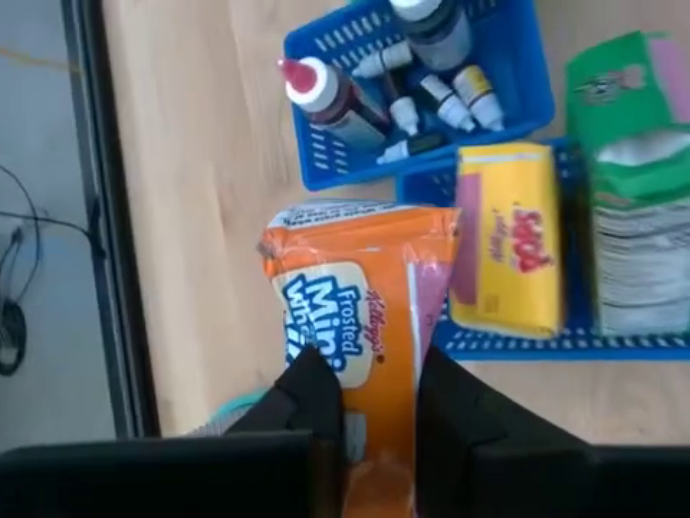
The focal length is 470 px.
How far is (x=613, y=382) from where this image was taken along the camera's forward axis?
274mm

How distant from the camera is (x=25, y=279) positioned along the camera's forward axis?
193.9cm

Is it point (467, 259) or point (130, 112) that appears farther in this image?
point (130, 112)

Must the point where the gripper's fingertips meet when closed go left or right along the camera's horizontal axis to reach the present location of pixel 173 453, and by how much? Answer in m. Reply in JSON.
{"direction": "left", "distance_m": 0.018}

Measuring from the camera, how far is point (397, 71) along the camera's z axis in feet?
1.083

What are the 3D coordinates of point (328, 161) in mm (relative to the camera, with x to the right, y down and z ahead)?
(-12, -68, 326)

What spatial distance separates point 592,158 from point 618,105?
19 millimetres

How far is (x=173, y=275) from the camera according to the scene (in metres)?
0.428

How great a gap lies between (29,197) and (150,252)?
1.942 meters

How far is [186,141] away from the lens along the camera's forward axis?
42.8cm

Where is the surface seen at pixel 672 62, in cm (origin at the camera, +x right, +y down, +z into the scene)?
(11.2, -6.8, 16.5)

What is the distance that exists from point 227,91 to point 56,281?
1813 millimetres

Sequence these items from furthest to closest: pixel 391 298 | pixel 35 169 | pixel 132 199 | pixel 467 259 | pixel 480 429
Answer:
pixel 35 169 > pixel 132 199 > pixel 467 259 > pixel 391 298 > pixel 480 429

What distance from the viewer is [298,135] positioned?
1.010 ft

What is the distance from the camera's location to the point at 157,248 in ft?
1.438

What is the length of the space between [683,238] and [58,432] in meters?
2.182

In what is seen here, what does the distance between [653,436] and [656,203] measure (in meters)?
0.172

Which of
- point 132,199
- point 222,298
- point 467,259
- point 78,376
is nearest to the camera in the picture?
point 467,259

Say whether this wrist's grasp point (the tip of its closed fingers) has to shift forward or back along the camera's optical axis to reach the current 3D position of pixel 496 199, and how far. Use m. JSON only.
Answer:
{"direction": "forward", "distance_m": 0.075}

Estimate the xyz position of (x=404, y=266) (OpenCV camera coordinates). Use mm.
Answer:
(11, 1, 85)

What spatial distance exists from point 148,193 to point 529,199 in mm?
377

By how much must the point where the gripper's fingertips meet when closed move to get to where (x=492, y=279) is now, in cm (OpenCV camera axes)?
(5.2, -1.2, 7.5)

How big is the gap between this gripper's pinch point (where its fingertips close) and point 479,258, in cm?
9.4

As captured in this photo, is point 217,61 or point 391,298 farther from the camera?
point 217,61

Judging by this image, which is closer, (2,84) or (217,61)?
(217,61)

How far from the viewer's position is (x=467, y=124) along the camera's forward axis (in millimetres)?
308

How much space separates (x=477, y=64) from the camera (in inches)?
12.40
